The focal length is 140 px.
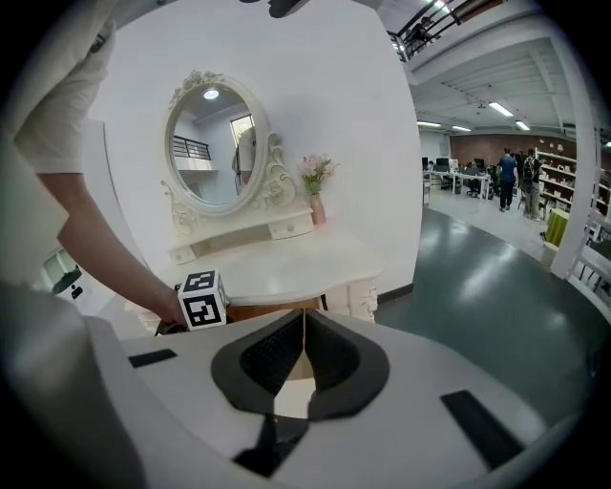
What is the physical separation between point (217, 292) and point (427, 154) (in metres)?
6.468

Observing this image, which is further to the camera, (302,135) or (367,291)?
(302,135)

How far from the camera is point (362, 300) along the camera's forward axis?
14.36 inches

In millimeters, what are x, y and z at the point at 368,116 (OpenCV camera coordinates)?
(269, -553, 489)

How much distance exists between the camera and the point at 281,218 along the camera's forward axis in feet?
1.682

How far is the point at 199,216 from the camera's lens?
1.950 feet

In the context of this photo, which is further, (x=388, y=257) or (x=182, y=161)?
(x=388, y=257)

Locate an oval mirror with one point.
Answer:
[215,143]

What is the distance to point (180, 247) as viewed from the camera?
1.706 ft

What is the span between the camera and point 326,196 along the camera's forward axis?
2.009 feet

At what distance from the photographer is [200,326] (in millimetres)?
187

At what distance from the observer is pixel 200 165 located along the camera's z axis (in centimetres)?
52.7

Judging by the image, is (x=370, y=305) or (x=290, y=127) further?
(x=290, y=127)

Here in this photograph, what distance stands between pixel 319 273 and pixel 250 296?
18.4 centimetres

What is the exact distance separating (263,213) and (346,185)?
384 mm

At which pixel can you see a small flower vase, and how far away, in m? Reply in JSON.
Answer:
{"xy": [316, 206], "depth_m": 0.589}

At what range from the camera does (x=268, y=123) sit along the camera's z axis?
46.5cm

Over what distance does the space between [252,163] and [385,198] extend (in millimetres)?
638

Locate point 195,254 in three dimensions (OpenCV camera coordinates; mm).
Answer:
(-502, 53, 557)
